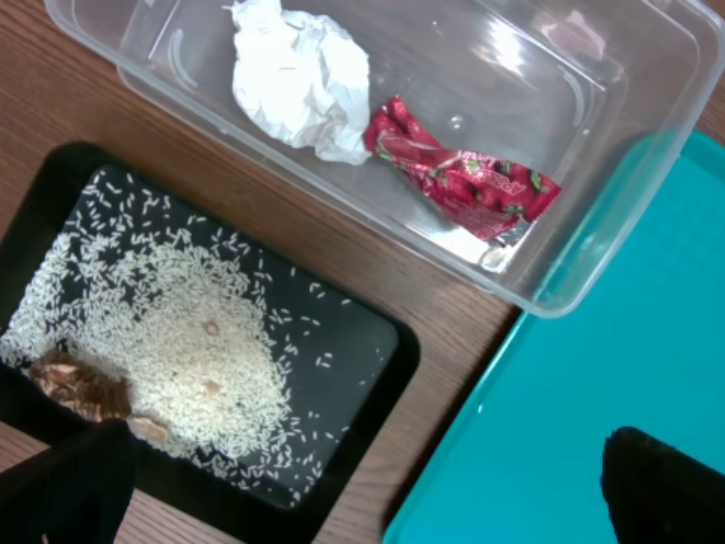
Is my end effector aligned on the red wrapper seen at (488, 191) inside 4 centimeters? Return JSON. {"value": false}
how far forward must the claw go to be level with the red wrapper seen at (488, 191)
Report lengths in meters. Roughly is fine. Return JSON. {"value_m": 0.23}
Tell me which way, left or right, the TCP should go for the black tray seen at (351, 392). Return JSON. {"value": "left"}
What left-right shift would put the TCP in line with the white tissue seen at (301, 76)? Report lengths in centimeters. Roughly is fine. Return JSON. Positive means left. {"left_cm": 4}
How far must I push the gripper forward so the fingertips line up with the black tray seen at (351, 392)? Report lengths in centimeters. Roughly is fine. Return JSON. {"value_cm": 22}
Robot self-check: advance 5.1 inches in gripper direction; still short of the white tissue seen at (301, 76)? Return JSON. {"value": true}
